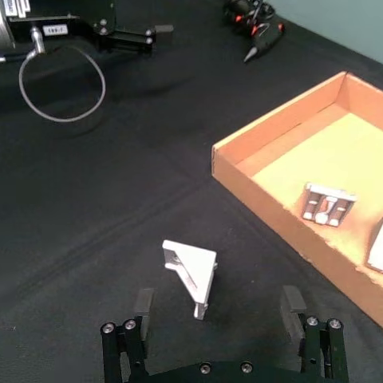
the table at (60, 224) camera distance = 28.3 cm
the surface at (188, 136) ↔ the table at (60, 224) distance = 16.3 cm
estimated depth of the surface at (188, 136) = 35.3 cm
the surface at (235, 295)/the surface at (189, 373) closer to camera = the surface at (189, 373)
